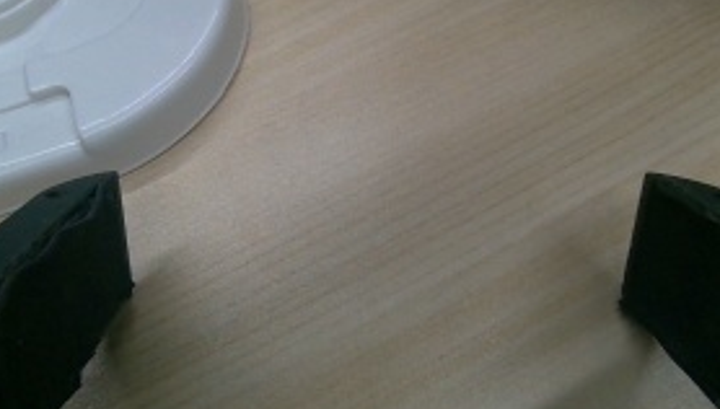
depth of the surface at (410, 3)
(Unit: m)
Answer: 0.130 m
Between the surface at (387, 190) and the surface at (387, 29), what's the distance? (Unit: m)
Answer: 0.040 m
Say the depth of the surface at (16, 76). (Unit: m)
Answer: 0.105 m
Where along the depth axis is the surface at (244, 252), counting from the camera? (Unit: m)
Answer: 0.105 m
